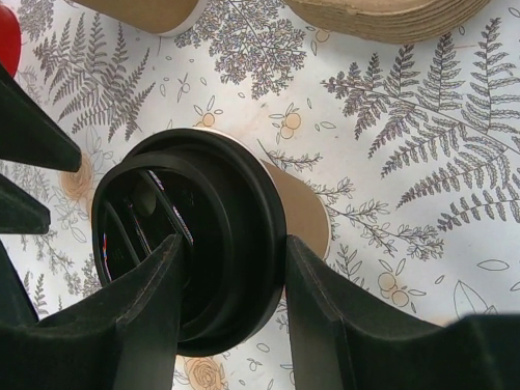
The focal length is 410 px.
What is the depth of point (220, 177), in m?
0.140
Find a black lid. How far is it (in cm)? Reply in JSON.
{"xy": [192, 183], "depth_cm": 14.2}
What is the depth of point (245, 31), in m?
0.265
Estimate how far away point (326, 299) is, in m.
0.087
